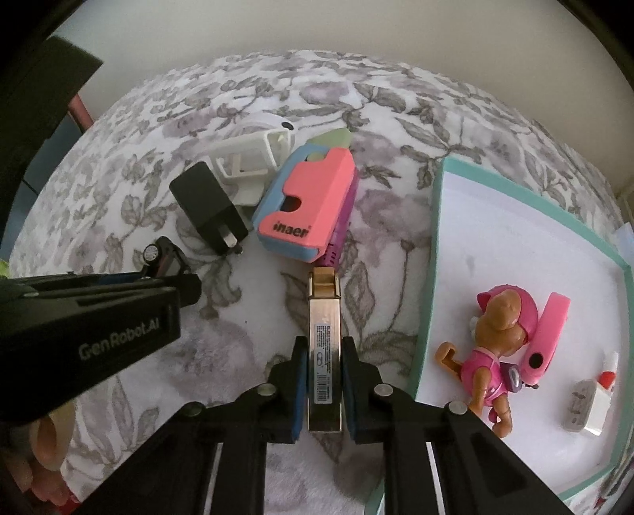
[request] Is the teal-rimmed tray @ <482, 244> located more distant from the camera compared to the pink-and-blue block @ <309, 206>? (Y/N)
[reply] Y
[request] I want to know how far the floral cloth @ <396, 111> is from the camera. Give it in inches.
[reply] The camera is separated from the floral cloth @ <396, 111> by 7.9 in.
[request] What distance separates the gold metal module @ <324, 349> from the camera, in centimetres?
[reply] The estimated depth of the gold metal module @ <324, 349> from the camera is 10.6 cm.
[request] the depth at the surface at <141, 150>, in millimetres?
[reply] Along the camera's viewing axis, the surface at <141, 150> is 213 mm out.
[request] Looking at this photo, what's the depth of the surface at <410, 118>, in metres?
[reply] The estimated depth of the surface at <410, 118> from the camera is 0.197 m.
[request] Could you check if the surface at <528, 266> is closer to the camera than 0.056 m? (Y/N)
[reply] N
